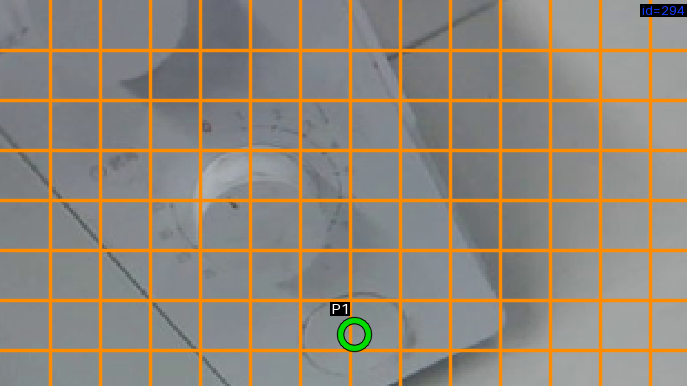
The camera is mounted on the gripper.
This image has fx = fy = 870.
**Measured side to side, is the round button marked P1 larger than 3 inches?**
no

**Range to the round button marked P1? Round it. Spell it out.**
eleven inches

